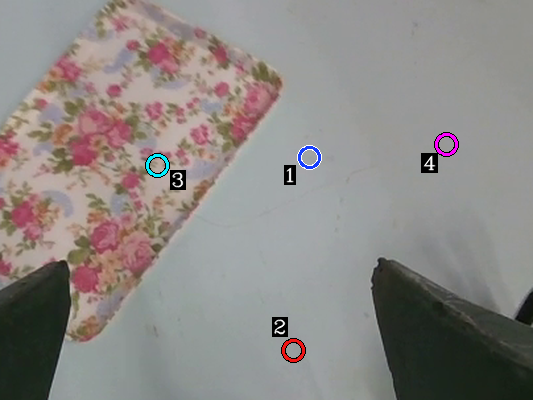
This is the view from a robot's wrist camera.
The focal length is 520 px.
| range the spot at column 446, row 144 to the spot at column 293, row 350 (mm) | 215 |
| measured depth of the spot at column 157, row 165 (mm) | 465 |
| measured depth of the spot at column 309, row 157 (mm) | 456 |
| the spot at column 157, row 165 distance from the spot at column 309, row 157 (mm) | 137 |
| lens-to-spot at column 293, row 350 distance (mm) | 402 |
